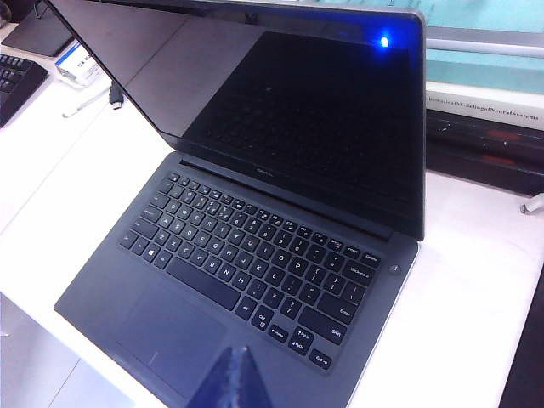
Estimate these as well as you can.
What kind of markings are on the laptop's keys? They have light-coloured letters and symbols printed on them.
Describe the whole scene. A dark laptop stands open on a white desk, its screen black and a bright blue light showing near the top of it. Part of another black keyboard and a cable are at the left, and teal and black items are behind the laptop on the right. A dark, blurry pointed shape pokes in at the bottom edge, and a grey floor shows in the lower left corner.
Is the spot at pixel x=467, y=232 more remote from the camera than the spot at pixel x=46, y=195? no
Which one's further back, the spot at pixel x=469, y=240 or the spot at pixel x=179, y=246? the spot at pixel x=179, y=246
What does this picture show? An open dark laptop with a blank screen sits on a white desk, seen from above at an angle.
Hey, which is nearer the camera, the touchpad at x=171, y=332 or the spot at pixel x=357, y=150? the spot at pixel x=357, y=150
